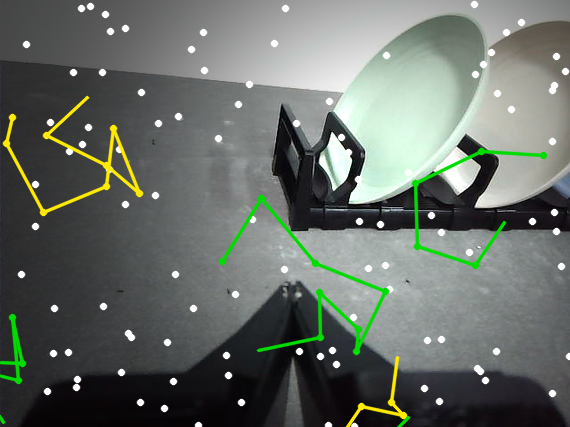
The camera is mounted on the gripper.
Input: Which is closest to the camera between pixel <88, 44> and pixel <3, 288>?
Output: Pixel <3, 288>.
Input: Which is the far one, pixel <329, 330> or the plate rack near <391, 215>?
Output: The plate rack near <391, 215>.
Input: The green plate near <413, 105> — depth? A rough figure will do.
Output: About 16 inches.
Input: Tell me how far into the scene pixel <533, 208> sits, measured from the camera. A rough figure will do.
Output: About 17 inches.
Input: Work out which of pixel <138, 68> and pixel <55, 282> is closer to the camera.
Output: Pixel <55, 282>.
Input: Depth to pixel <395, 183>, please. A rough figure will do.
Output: About 14 inches.
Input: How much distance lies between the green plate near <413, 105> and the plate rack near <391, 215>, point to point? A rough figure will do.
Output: About 4 inches.
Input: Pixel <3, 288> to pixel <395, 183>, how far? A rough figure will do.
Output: About 12 inches.
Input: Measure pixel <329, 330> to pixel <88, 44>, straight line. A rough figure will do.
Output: About 28 inches.
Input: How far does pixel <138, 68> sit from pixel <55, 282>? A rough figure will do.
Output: About 20 inches.
